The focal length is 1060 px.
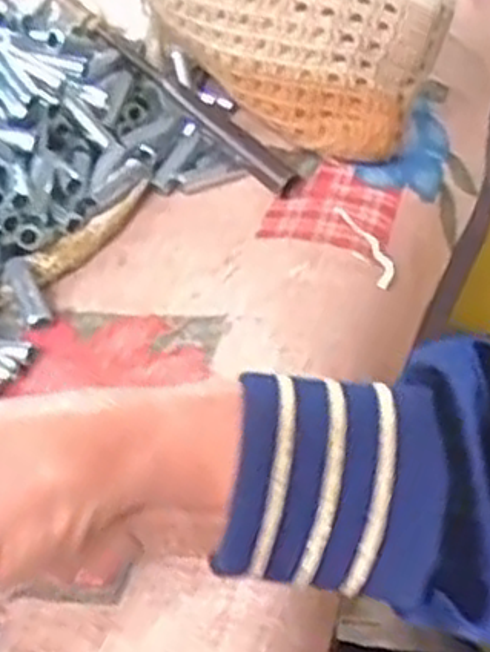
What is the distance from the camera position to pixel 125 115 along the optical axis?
2.068ft

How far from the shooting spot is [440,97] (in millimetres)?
691

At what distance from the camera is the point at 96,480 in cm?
30.0

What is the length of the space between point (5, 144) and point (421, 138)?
25.3 centimetres

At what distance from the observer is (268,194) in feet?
1.95

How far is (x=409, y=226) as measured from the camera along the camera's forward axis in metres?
0.60

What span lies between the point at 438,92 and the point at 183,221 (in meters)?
0.22

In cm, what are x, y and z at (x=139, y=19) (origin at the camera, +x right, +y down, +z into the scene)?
(-7.8, -22.7, 78.4)

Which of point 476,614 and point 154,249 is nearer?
point 476,614

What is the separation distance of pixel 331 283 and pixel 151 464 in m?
0.24

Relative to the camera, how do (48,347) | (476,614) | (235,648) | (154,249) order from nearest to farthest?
(476,614) → (235,648) → (48,347) → (154,249)

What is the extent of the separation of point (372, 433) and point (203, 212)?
11.30 inches

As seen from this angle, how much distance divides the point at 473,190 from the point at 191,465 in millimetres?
427

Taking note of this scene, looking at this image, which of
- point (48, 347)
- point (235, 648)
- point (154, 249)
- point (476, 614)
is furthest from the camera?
point (154, 249)

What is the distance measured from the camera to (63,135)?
0.60 m

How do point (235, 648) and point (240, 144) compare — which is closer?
point (235, 648)

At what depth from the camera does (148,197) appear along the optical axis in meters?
0.60

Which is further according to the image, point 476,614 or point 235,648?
point 235,648

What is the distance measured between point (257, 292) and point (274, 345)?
0.135 ft

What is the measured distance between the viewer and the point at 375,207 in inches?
22.97

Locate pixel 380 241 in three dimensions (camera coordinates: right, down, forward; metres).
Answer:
(0.073, -0.046, 0.568)

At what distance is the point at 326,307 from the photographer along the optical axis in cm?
51.6

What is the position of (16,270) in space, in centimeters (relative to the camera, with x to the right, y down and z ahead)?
(-11.4, -2.8, 53.8)
